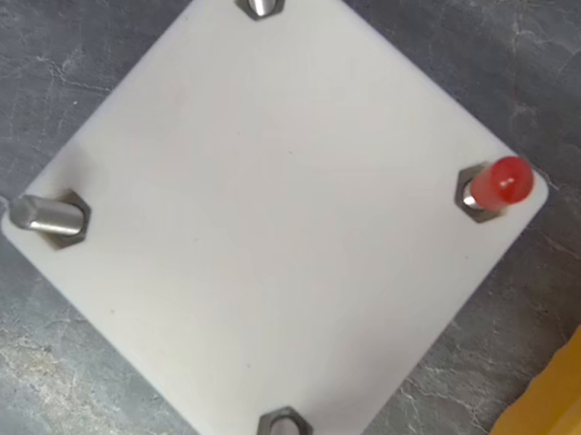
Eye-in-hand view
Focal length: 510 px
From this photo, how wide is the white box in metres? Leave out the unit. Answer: 0.106
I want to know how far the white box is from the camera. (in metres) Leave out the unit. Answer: 0.137
